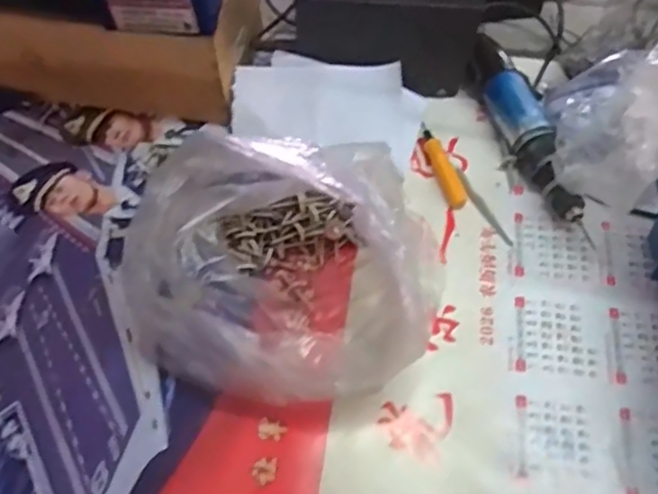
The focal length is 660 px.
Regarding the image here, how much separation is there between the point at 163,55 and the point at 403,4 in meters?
0.204

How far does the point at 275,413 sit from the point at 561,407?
0.198m

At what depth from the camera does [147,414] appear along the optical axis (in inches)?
18.04

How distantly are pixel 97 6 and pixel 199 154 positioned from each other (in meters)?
0.149

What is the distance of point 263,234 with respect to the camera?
20.70 inches

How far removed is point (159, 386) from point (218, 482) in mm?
81

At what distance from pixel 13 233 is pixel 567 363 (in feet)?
1.464

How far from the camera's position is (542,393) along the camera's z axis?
1.508 ft

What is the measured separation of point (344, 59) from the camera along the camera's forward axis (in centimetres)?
60.2

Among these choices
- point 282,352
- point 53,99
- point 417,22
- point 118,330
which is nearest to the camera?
point 282,352

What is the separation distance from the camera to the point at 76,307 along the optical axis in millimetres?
511

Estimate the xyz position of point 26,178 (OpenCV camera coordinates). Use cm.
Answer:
(-26.0, -5.9, 58.7)

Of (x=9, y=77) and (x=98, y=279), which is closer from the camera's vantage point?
(x=98, y=279)

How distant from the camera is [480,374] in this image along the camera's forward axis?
0.470 m

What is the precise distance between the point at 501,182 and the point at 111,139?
351mm

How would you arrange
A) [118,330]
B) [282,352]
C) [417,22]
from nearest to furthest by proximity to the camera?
[282,352]
[118,330]
[417,22]

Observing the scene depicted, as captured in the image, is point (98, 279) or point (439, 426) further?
point (98, 279)

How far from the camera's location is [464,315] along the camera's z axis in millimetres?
498

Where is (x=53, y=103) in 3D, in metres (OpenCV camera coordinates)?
(-0.255, -0.133, 0.631)

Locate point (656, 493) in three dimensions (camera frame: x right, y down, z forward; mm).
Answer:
(211, 159, 417)

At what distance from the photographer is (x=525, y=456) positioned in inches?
17.14

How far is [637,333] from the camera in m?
0.485
